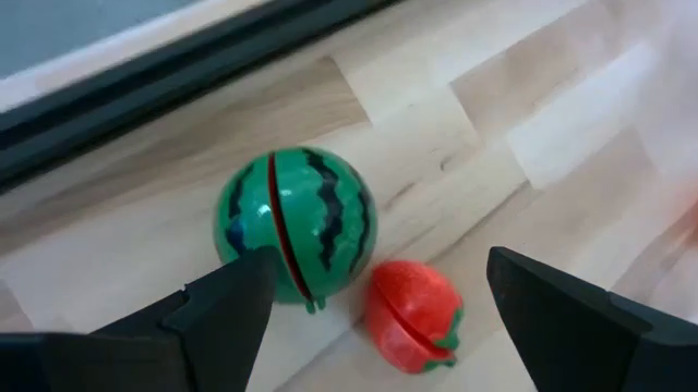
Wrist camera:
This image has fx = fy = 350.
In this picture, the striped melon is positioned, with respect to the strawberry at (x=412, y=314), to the left.
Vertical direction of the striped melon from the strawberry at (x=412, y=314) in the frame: up
